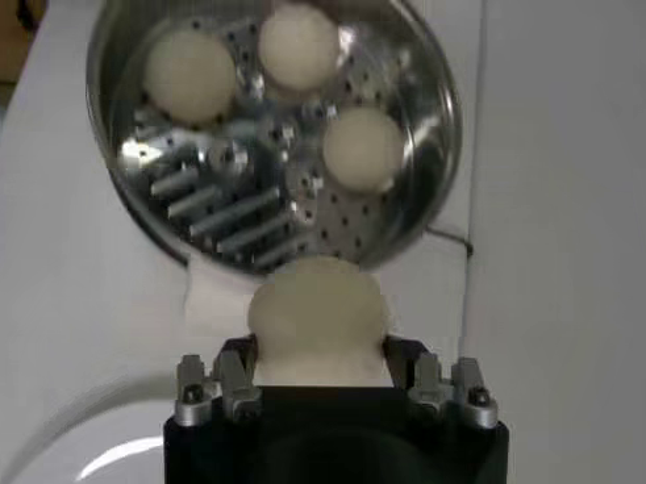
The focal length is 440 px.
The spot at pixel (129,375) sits 445 mm from the camera.
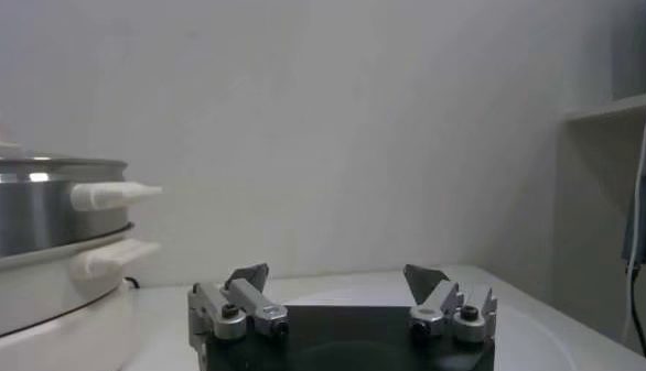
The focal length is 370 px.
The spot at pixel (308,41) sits 653 mm from the camera.
